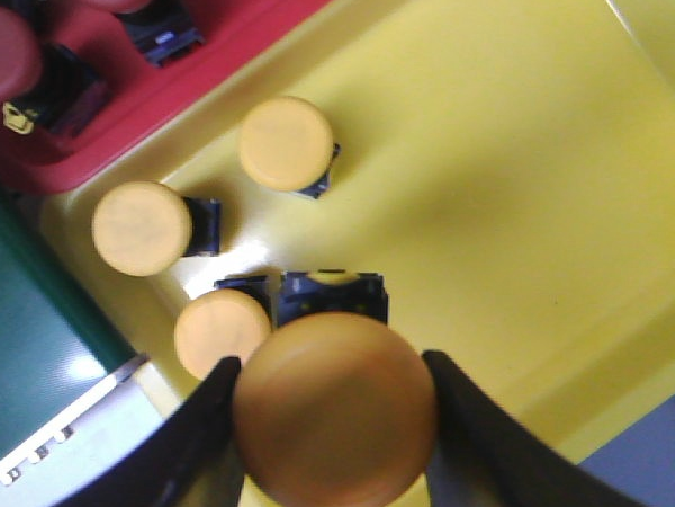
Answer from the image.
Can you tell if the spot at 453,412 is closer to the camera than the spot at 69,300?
yes
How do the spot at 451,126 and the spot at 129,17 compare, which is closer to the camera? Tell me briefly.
Should be the spot at 129,17.
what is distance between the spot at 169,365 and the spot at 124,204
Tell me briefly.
Close to 92 mm.
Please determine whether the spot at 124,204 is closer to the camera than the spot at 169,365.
yes
